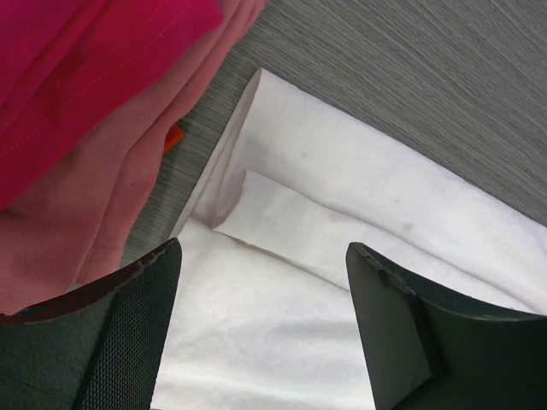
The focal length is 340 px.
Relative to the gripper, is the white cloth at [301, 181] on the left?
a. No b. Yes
a
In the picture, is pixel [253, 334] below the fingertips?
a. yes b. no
a
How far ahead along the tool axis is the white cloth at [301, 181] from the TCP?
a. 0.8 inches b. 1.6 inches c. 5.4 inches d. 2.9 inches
d
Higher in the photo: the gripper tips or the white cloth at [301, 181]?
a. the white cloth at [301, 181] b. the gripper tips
a
